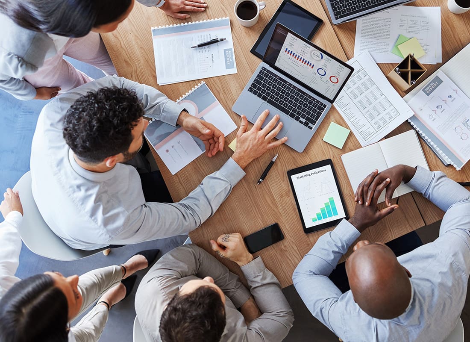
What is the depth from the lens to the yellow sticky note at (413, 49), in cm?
141.9
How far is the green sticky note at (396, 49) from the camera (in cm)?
142.6
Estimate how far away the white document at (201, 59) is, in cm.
144.9
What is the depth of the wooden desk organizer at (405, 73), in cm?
136.6
